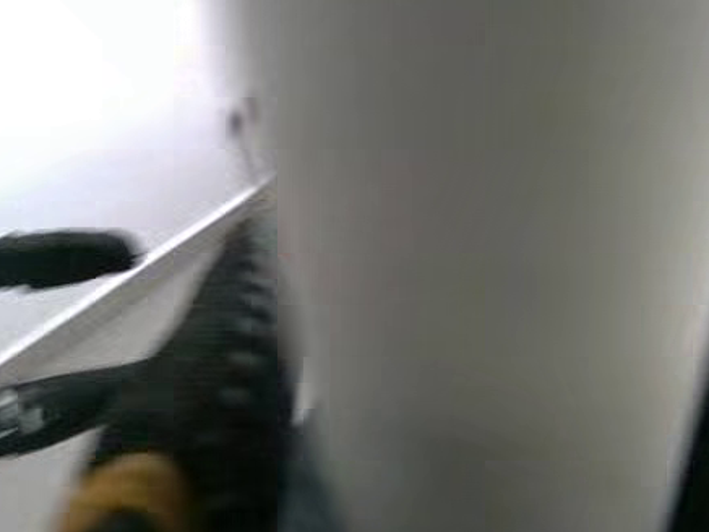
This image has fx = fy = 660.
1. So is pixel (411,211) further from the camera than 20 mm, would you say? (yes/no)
Yes.
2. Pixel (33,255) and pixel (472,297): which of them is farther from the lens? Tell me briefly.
When pixel (33,255) and pixel (472,297) are compared by camera distance, the farther is pixel (33,255).
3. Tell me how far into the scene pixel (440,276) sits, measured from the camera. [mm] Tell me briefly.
From the lens, pixel (440,276) is about 59 mm away.
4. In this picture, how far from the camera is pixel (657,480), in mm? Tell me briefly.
The estimated depth of pixel (657,480) from the camera is 63 mm.
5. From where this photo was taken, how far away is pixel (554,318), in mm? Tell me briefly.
From the lens, pixel (554,318) is about 60 mm away.
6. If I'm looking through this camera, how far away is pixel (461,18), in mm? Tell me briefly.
The distance between the lens and pixel (461,18) is 51 mm.
